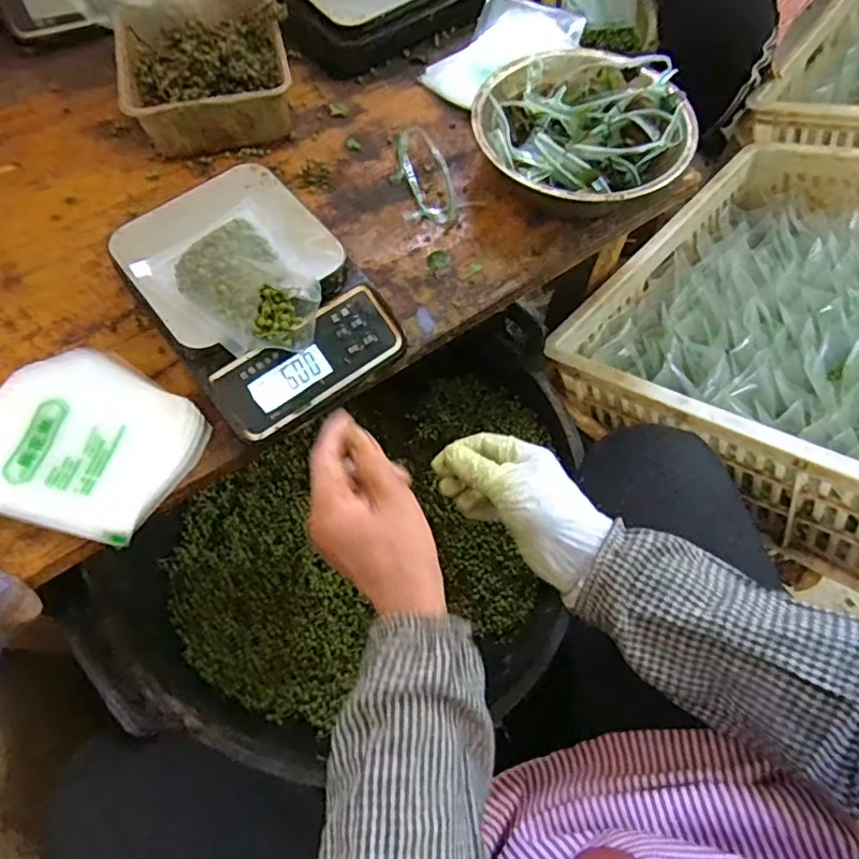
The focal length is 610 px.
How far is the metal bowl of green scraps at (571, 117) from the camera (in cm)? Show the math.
Endpoints: (470, 124), (696, 124)
Real size ≈ 20.3 cm
Size in the image = 696 - 470 = 226 px
Depth = focal length · real size / size in the image = 610 · 20.3 / 226 = 54.8 cm
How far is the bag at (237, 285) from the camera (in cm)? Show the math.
Endpoints: (192, 242), (309, 346)
Real size ≈ 10.9 cm
Size in the image = √((309 - 192)² + (346 - 242)²) = 157 px
Depth = focal length · real size / size in the image = 610 · 10.9 / 157 = 42.4 cm
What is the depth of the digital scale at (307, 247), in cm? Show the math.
Endpoints: (184, 192), (335, 402)
Real size ≈ 20.5 cm
Size in the image = √((335 - 184)² + (402 - 192)²) = 259 px
Depth = focal length · real size / size in the image = 610 · 20.5 / 259 = 48.3 cm
